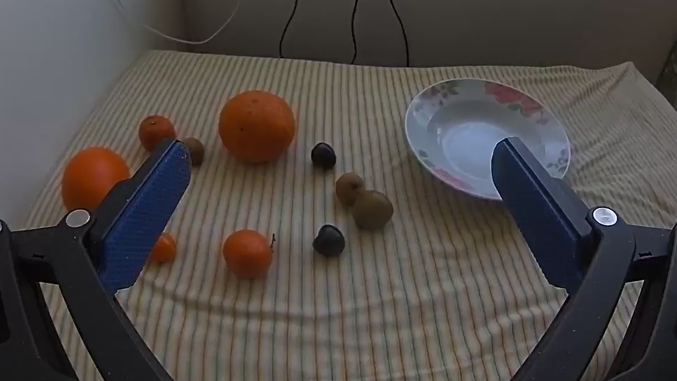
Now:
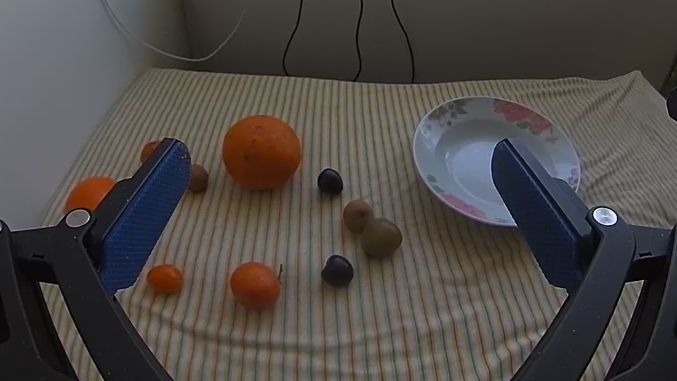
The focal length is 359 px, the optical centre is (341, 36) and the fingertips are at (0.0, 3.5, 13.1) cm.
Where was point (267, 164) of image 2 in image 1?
[261, 134]
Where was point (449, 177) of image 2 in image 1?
[439, 153]
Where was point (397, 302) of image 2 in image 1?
[388, 274]
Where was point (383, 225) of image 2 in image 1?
[374, 196]
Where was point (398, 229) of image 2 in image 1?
[389, 201]
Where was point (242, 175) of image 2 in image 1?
[237, 147]
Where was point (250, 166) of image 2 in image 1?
[245, 136]
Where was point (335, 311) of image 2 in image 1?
[326, 280]
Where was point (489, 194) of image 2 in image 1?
[479, 173]
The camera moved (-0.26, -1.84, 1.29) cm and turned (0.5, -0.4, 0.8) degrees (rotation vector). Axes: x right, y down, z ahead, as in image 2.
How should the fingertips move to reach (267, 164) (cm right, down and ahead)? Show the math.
Same point in image 1: (261, 134)
Lens distortion: too large to triangulate
Depth ≈ 28.7 cm
Right of the camera ≈ -6.3 cm
Down from the camera ≈ 10.9 cm
Offset = (right, down, depth) − fingertips = (-6.3, 10.9, 28.7) − (0.0, 3.5, 13.1) = (-6.3, 7.4, 15.6) cm
Between the fingers? no
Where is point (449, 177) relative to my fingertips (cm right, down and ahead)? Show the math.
Same point in image 1: (439, 153)
Lens distortion: too large to triangulate
Depth ≈ 31.2 cm
Right of the camera ≈ 10.3 cm
Down from the camera ≈ 13.5 cm
Offset = (right, down, depth) − fingertips = (10.3, 13.5, 31.2) − (0.0, 3.5, 13.1) = (10.3, 10.0, 18.1) cm
Between the fingers? no
